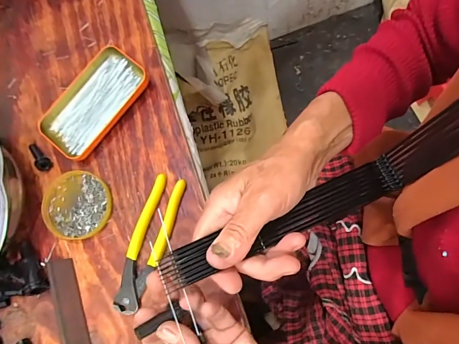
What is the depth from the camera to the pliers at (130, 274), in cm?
38.0
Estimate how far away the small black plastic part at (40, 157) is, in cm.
40.8
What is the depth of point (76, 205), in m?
0.39
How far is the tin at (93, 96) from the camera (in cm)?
40.5
